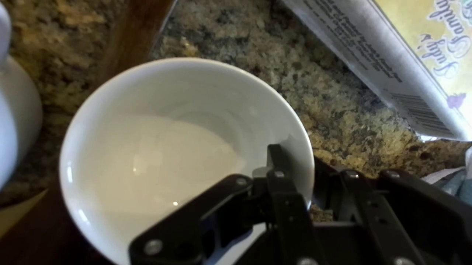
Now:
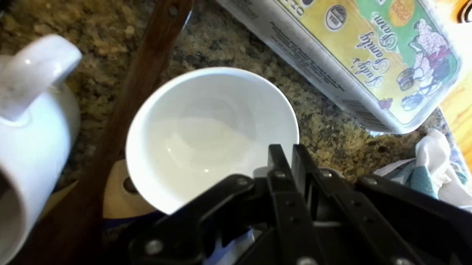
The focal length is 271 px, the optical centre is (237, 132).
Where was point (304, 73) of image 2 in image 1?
[344, 56]
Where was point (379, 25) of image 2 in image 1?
out of view
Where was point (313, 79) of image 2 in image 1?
[356, 65]
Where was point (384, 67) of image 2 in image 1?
[462, 50]
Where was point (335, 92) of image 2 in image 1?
[384, 84]
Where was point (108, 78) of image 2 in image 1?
[81, 59]
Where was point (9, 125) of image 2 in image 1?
out of view
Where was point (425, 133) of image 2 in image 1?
out of view
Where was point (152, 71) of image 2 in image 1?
[139, 50]
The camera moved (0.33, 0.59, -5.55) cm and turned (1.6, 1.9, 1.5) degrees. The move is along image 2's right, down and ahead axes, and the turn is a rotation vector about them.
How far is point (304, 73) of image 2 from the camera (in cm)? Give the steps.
Match in image 1: (344, 56)
Lens distortion: small
Corrected for the turn = (344, 56) rotated by (-1.6, -1.9, -1.5) degrees = (331, 62)
Shift in x = 331 - 304 = 27 px
Pixels from centre = 331 - 237 = 94 px
Depth = (focal length * move right - pixels from centre * move ahead) / shift = (271 * 0.33 - 94 * (-5.55)) / 27 = (89.43 - (-521.7)) / 27 = 611.13 / 27 = 22.6 cm
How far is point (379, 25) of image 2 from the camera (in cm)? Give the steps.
Match in image 1: out of view, so can't triangulate
Depth by eye ~ 19.1 cm
